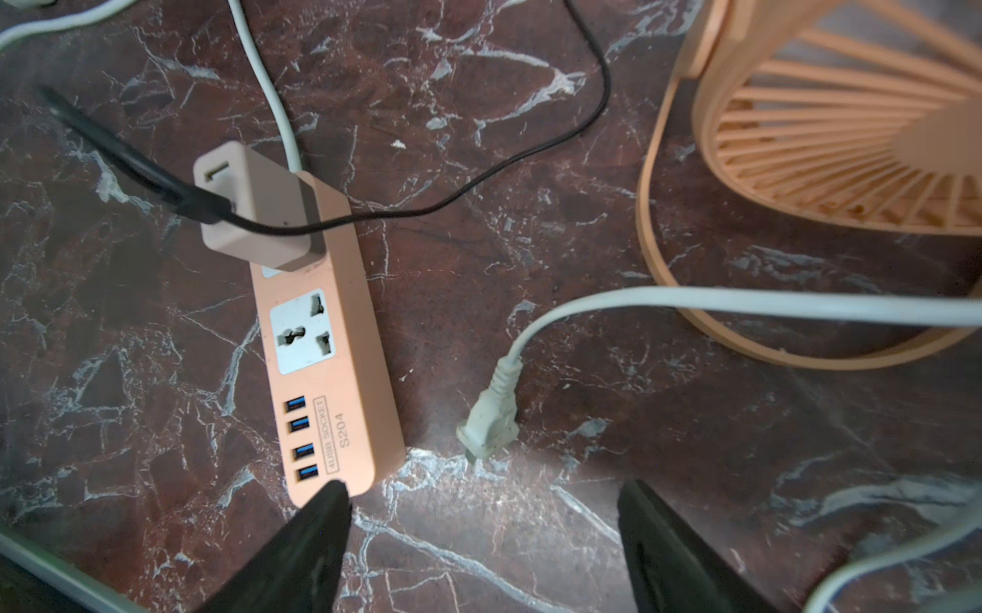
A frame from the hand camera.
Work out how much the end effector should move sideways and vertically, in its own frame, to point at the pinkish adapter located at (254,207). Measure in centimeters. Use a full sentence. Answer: In the gripper's frame, pointing the fingers straight at the pinkish adapter located at (254,207) calls for a shift of 9.3 cm to the left and 5.8 cm up.
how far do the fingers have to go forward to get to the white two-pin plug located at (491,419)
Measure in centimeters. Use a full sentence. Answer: In the gripper's forward direction, the gap from the tips to the white two-pin plug located at (491,419) measures 5.0 cm.
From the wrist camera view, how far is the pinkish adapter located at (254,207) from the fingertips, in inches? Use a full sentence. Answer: The gap between the jaw tips and the pinkish adapter located at (254,207) is about 5.2 in.
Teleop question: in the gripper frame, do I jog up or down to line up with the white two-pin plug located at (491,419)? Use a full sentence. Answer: In the tool frame, pointing straight at the white two-pin plug located at (491,419) requires the gripper to move down.
